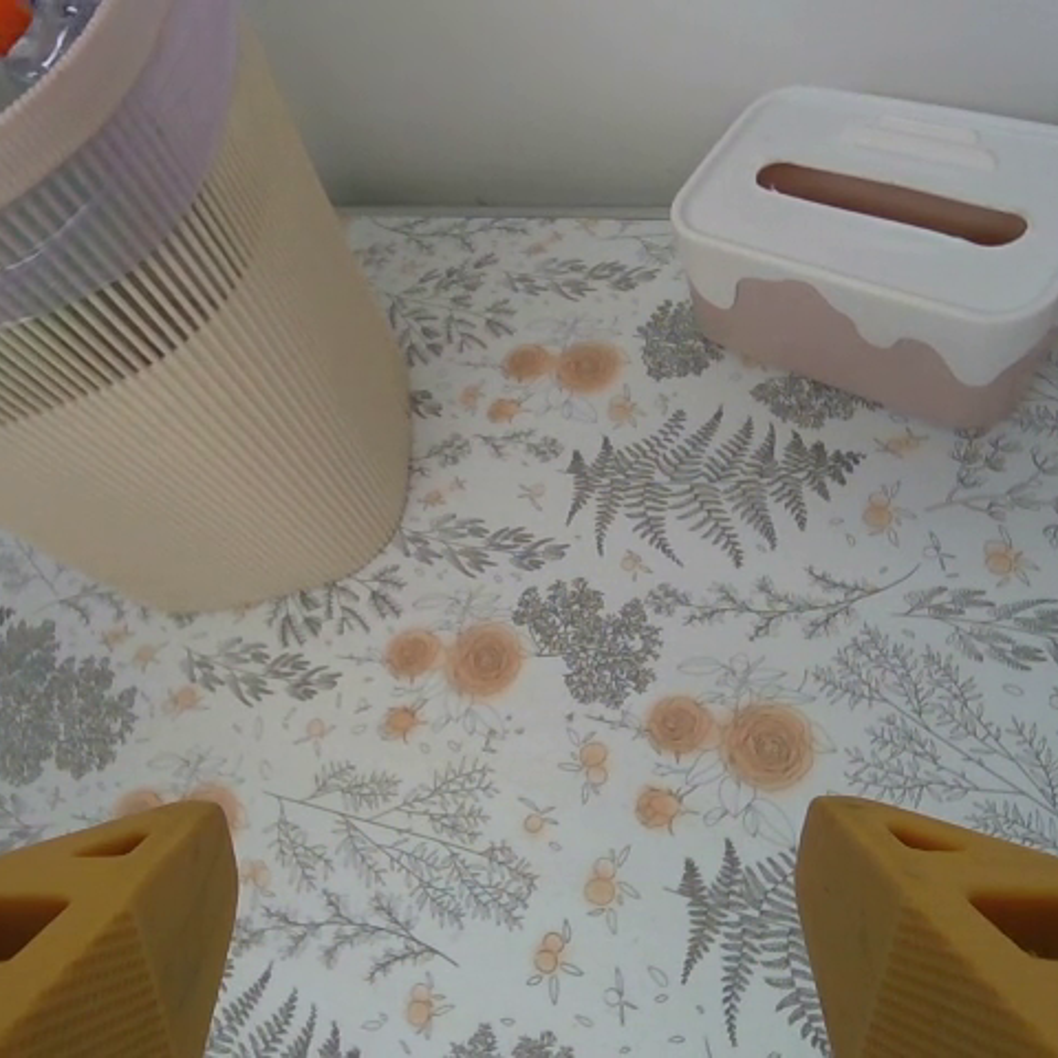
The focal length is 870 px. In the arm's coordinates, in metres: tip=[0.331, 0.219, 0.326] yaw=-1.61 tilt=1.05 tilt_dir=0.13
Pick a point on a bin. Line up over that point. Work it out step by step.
Bin: at (135, 419)
Where the gripper would land: (746, 1012)
Offset right in the picture: about -0.197 m
Offset up in the picture: about 0.204 m
Picture right, in the arm's axes = (cos(yaw), sin(yaw)) = (cos(-1.61), sin(-1.61)) = (-0.039, -0.999)
Picture up, in the arm's axes = (-sin(yaw), cos(yaw)) = (0.999, -0.039)
Move = offset right * picture right + offset up * picture up = -0.197 * (-0.039, -0.999) + 0.204 * (0.999, -0.039) = (0.211, 0.189) m
Goal = tip + move = (0.331, 0.219) + (0.211, 0.189) = (0.542, 0.408) m
Length of the move = sqrt(0.211^2 + 0.189^2) = 0.283 m
Lined up before moving (within 0.02 m)? 0.283 >= 0.02, so no
